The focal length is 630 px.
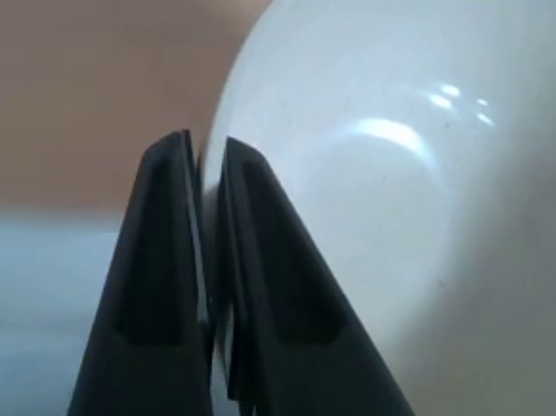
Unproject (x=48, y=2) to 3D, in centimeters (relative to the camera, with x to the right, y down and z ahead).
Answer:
(-9.1, -8.2, 23.3)

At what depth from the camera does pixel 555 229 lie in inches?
7.30

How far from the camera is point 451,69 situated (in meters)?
0.174

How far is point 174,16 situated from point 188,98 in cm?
3.9

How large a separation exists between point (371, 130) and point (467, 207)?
0.036 metres

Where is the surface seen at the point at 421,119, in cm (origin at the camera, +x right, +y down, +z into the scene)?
(3.8, -2.5, 18.1)

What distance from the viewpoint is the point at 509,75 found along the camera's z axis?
0.176m

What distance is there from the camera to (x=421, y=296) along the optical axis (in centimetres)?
18.1

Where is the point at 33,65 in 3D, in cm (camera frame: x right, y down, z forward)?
(-9.2, -5.4, 22.1)

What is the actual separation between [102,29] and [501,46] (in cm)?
14.6

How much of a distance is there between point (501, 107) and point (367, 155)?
0.038m

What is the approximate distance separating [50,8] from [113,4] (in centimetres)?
2.6

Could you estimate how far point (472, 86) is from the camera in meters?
0.178

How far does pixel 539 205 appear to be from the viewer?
186mm

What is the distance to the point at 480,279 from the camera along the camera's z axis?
186 millimetres

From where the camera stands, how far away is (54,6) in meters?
0.234

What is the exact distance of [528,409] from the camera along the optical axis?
17.3 centimetres

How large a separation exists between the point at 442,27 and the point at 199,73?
4.44 inches
